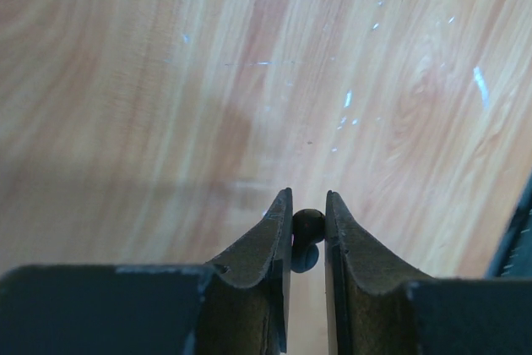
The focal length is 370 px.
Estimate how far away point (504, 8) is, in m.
0.225
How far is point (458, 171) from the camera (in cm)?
25.5
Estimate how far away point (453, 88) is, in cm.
22.5
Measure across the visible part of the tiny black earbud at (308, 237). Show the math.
True span ~ 2.6 cm
Endpoints: (307, 271), (309, 209)
Span in the image = sqrt((309 - 307)**2 + (271 - 209)**2) = 62 px
